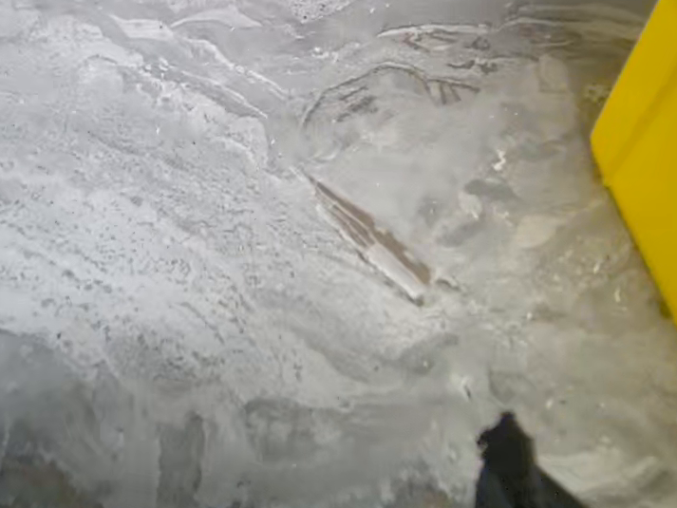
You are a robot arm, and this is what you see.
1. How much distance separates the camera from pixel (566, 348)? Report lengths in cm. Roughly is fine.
I'd say 21 cm.
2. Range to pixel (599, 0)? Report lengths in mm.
It's roughly 289 mm from the lens.
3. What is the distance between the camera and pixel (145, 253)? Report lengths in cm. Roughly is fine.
I'd say 21 cm.
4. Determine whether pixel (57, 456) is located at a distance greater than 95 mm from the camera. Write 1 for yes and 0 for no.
1
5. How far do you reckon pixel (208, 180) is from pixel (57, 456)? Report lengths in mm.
Close to 97 mm.
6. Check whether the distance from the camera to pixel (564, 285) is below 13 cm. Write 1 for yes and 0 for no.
0
